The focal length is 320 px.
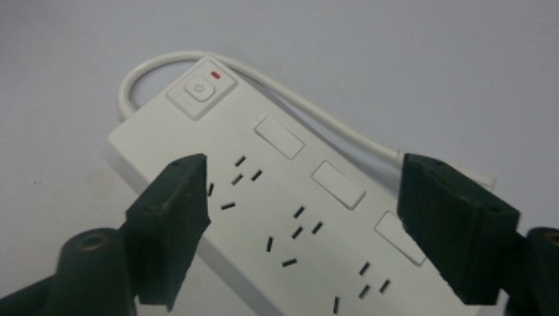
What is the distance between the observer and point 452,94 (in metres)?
0.235

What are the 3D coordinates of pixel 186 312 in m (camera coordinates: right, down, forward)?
(-0.051, 0.084, 0.173)

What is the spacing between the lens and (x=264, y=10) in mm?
260

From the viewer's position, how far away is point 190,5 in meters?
0.260

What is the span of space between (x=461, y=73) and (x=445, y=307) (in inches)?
6.78

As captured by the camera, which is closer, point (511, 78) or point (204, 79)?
point (204, 79)

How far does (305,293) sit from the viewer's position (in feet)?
0.516

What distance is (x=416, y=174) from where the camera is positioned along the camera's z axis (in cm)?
9.2

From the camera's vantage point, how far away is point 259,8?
0.261m

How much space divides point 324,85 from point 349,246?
12.0 cm

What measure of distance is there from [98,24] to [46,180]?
0.430 ft

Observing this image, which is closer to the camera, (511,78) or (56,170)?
(56,170)

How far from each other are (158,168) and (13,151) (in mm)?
109

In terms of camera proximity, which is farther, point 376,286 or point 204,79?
point 204,79

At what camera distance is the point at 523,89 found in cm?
24.0

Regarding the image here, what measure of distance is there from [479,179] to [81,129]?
248 mm

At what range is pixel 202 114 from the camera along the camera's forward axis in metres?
0.191

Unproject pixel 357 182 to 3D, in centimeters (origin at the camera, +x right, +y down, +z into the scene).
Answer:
(4.4, 1.3, 17.9)

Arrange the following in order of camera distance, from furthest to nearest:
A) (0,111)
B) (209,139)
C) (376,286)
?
(0,111) → (209,139) → (376,286)

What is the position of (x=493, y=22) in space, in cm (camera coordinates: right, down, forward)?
(17.8, -11.3, 26.5)

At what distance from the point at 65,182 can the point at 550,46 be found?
374 mm

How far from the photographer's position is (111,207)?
7.62 inches

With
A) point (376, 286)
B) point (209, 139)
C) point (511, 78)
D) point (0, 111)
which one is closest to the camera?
point (376, 286)
